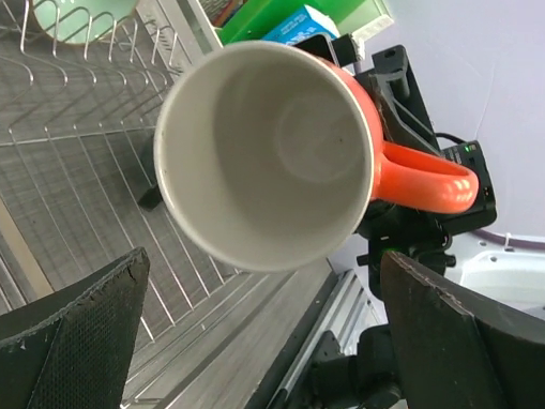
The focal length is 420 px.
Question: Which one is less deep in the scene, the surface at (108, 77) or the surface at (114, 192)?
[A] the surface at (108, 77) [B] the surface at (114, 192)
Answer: B

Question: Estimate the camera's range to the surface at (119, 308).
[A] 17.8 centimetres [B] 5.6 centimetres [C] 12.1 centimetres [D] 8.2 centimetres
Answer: C

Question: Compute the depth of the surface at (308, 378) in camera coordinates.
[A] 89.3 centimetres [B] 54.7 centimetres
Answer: B

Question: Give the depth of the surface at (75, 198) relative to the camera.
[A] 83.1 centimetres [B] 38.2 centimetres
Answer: B

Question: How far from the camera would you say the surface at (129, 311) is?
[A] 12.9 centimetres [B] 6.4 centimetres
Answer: A

